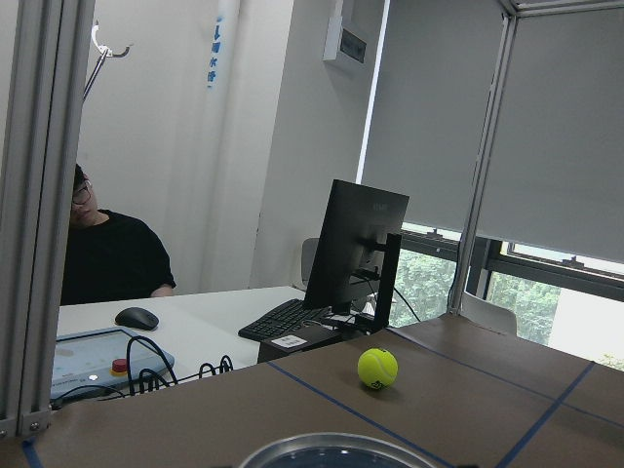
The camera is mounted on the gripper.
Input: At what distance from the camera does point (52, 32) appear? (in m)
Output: 0.45 m
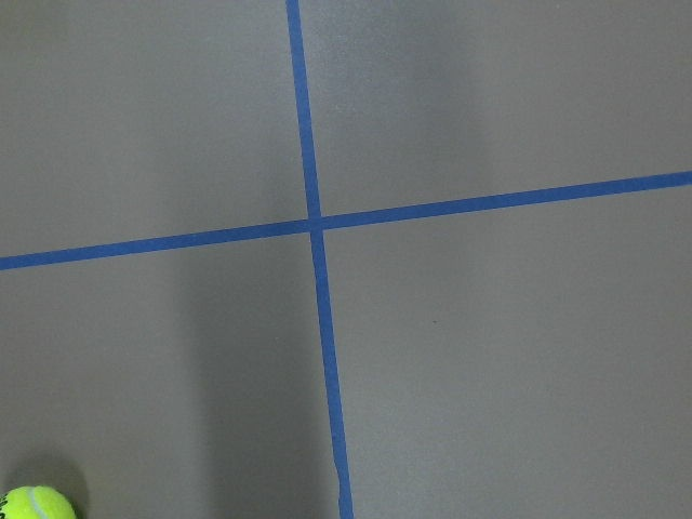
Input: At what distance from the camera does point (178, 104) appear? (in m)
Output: 0.40 m
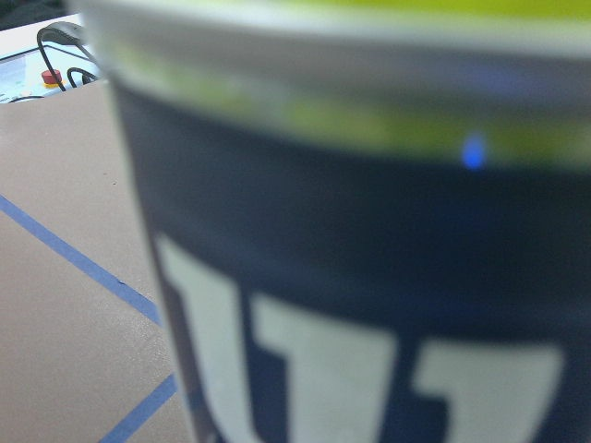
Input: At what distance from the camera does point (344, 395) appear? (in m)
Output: 0.14 m
